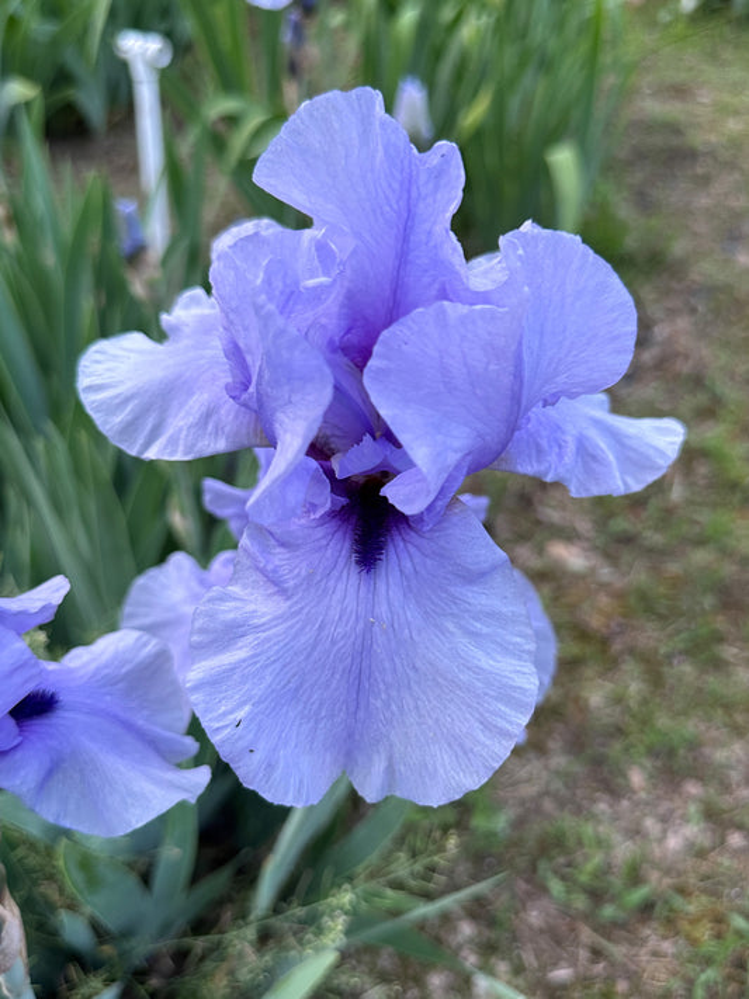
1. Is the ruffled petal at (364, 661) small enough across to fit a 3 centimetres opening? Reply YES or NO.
NO
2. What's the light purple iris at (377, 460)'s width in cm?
11.8
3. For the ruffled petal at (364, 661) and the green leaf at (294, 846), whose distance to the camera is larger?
green leaf
